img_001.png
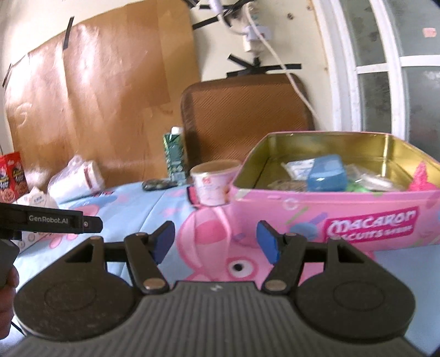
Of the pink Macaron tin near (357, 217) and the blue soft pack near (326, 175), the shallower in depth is the pink Macaron tin.
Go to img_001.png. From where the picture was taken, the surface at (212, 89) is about 52.2 cm away.
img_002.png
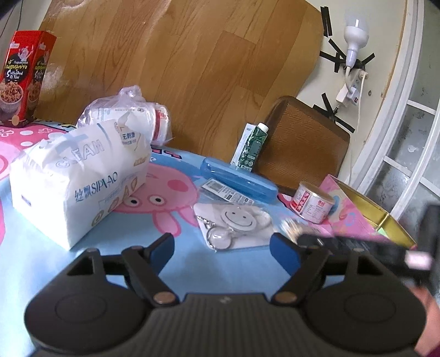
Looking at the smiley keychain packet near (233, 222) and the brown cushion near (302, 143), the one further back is the brown cushion.
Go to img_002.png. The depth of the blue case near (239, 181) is 35.8 cm.
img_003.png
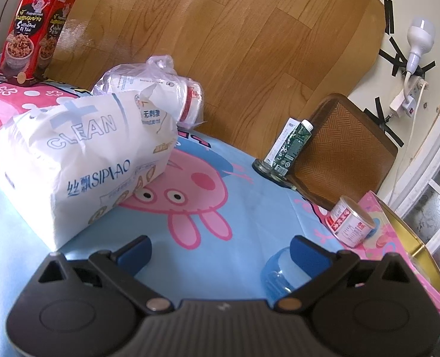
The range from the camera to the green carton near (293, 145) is 45.9 cm.
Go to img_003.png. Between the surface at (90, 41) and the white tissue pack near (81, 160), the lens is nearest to the white tissue pack near (81, 160).
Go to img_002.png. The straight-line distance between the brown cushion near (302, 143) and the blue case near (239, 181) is 34.1 cm.
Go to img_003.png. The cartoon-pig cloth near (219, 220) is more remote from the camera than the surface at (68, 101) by 11.8 cm.
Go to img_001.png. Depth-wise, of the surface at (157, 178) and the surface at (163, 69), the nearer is the surface at (163, 69).
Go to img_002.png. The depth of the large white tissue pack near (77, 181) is 11.7 cm.
